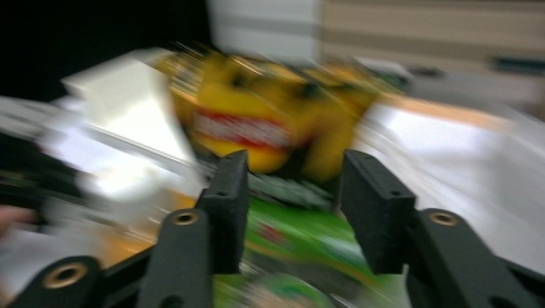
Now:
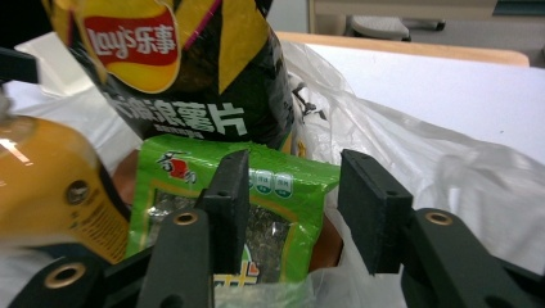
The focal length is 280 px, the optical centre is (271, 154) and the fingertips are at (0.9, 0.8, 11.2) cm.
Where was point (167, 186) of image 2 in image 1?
[268, 251]
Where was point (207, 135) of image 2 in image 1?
[289, 206]
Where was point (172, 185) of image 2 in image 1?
[271, 250]
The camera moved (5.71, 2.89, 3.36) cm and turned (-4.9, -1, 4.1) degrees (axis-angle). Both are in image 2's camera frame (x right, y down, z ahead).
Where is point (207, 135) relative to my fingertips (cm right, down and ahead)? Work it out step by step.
Match in image 1: (289, 206)
Lens distortion: small
Corrected for the turn = (289, 206) rotated by (4.9, 1, -4.1) degrees = (296, 180)
Disparity in x = 296 − 207 = 89 px
Pixels from centre = 296 − 271 = 25 px
Depth = (focal length × move right − pixels from centre × move ahead) ÷ disparity = (280 × 5.71 − 25 × 3.36) ÷ 89 = (1598.8 − 84) ÷ 89 = 1514.8 ÷ 89 = 17.0 cm
Right of the camera = (x − centre x) × depth ÷ focal length = (207 − 271) × 17.0 ÷ 280 = -3.9 cm
Down from the camera = (y − centre y) × depth ÷ focal length = (135 − 154) × 17.0 ÷ 280 = -1.2 cm
From the fingertips = (right, down, depth) − fingertips = (-3.9, -1.2, 17.0) − (0.9, 0.8, 11.2) = (-4.8, -2.0, 5.8) cm
Between the fingers? no
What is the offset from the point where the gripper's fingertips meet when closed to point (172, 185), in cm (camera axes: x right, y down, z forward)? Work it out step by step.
Match in image 1: (271, 250)
Lens distortion: small
Corrected for the turn = (271, 250) rotated by (4.9, 1, -4.1) degrees = (282, 224)
Disparity in x = 282 − 172 = 110 px
Pixels from centre = 282 − 271 = 11 px
Depth = (focal length × move right − pixels from centre × move ahead) ÷ disparity = (280 × 5.71 − 11 × 3.36) ÷ 110 = (1598.8 − 36.96) ÷ 110 = 1561.84 ÷ 110 = 14.2 cm
Right of the camera = (x − centre x) × depth ÷ focal length = (172 − 271) × 14.2 ÷ 280 = -5.0 cm
Down from the camera = (y − centre y) × depth ÷ focal length = (185 − 154) × 14.2 ÷ 280 = 1.6 cm
From the fingertips = (right, down, depth) − fingertips = (-5.0, 1.6, 14.2) − (0.9, 0.8, 11.2) = (-5.9, 0.8, 3.0) cm
Between the fingers? no
